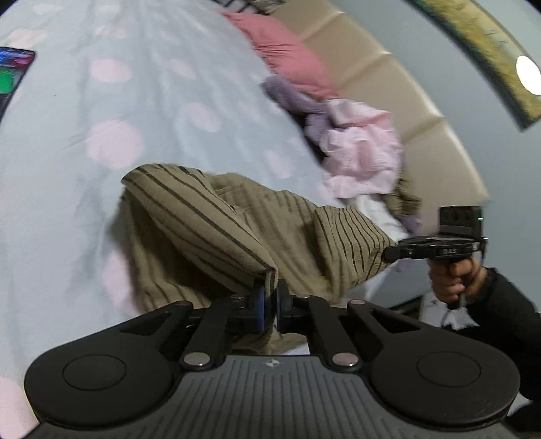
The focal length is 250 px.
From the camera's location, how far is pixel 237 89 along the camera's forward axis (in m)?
0.54

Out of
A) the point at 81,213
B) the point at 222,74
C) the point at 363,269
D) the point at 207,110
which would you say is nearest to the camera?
the point at 81,213

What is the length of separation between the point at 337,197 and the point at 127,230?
55.2 cm

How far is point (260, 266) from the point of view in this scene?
15.0 centimetres

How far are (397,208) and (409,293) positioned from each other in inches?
27.06

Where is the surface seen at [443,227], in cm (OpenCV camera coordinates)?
(30.4, 0.2, 37.0)

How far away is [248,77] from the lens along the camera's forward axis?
2.110ft

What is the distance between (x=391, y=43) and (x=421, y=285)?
137.8cm

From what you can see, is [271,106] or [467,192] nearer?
[271,106]

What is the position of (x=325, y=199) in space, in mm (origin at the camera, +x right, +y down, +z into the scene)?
(130, -66, 595)

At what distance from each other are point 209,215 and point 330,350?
119 millimetres

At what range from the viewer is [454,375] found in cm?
4.1

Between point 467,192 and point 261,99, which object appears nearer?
point 261,99

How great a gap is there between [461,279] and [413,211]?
1.573 feet

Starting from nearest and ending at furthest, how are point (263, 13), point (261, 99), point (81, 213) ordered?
point (81, 213) < point (261, 99) < point (263, 13)

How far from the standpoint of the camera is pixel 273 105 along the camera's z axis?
0.67 meters

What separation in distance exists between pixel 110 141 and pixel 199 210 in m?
0.16

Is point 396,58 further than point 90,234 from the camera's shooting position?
Yes

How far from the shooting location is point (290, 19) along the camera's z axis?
1.24m

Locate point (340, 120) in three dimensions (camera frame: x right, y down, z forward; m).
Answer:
(0.204, -0.312, 0.672)

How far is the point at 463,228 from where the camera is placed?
0.33 metres

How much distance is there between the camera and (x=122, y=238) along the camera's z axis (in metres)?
0.19

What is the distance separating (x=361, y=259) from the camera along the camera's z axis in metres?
0.28
